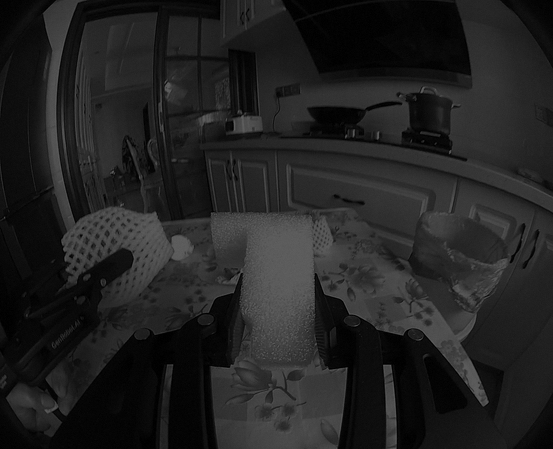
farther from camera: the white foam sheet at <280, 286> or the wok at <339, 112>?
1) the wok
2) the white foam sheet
1) the wok
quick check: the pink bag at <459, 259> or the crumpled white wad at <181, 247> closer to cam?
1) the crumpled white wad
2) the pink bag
2) the pink bag
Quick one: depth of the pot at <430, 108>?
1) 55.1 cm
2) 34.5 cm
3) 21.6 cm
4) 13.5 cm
1) 55.1 cm
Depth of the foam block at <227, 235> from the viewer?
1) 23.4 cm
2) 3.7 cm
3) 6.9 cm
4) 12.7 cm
4) 12.7 cm
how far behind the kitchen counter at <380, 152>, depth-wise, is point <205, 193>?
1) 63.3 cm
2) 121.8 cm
2) 121.8 cm
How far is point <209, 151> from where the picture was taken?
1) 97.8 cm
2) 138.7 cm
2) 138.7 cm
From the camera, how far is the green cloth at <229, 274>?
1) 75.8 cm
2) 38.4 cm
2) 38.4 cm
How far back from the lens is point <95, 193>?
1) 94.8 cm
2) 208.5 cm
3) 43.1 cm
2) 208.5 cm
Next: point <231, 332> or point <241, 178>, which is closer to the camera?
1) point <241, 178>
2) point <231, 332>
2) point <231, 332>
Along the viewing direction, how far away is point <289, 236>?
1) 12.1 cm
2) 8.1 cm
1) 12.1 cm
